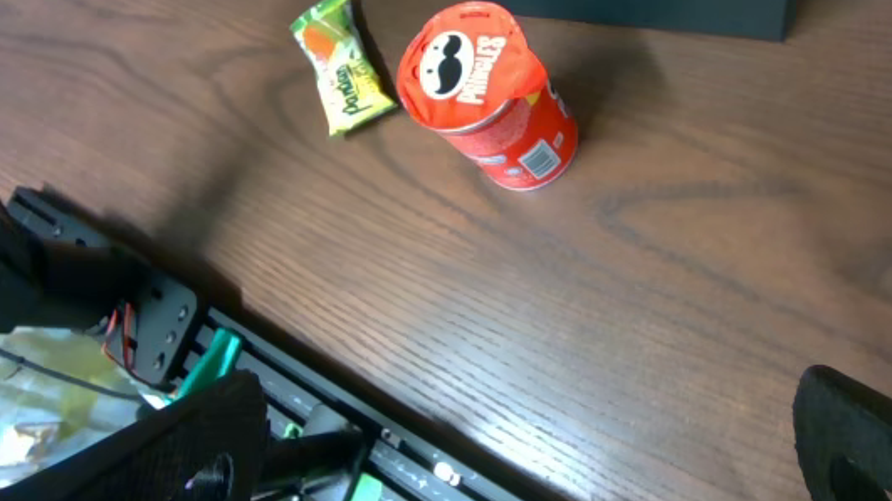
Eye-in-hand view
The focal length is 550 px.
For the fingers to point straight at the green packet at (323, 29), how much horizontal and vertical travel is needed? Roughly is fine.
Left 158 millimetres; up 24 millimetres.
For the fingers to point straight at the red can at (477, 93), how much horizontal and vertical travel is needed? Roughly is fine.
Left 23 millimetres; up 14 millimetres.
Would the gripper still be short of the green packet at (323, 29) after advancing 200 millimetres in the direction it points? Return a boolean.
True
